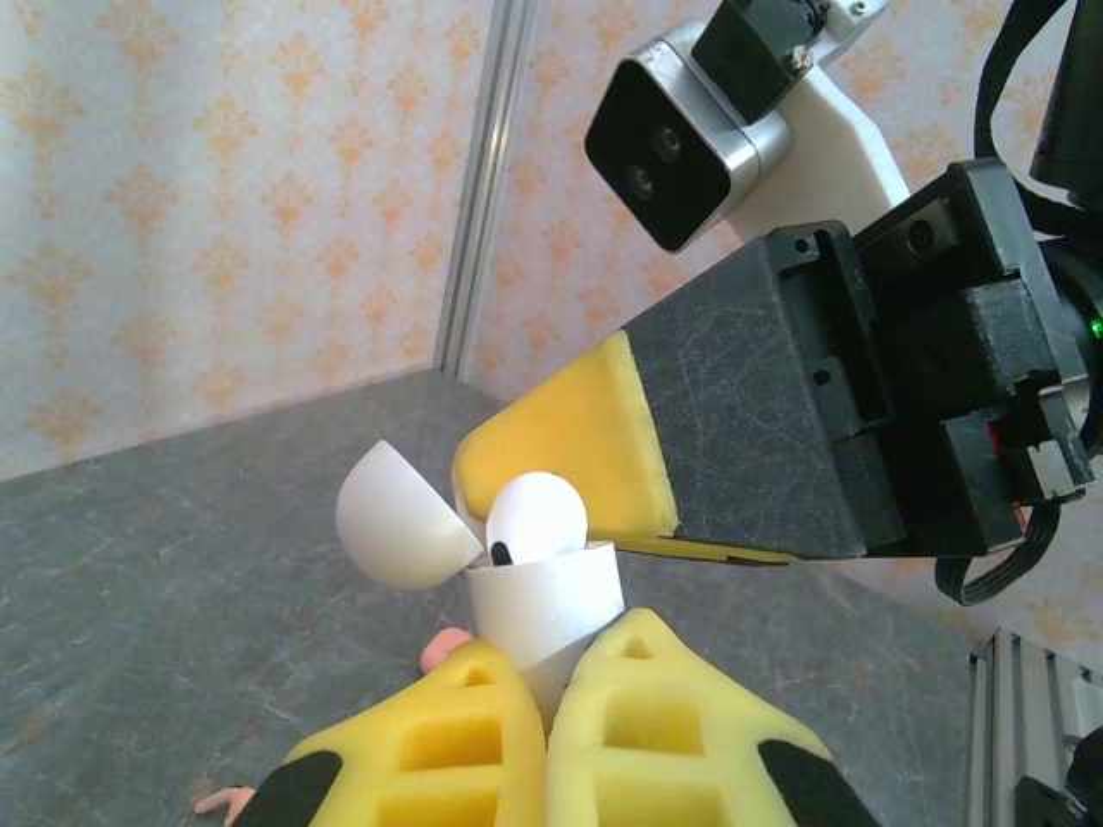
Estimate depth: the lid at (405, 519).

8.4 cm

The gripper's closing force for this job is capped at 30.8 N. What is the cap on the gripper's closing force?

30.8 N

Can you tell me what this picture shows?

Two robot grippers with yellow fingers meet around a small white container with its rounded top open, above a grey marbled surface with patterned walls behind.

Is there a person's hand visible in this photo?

No, there is no person's hand in view.

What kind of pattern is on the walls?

Orange floral motifs

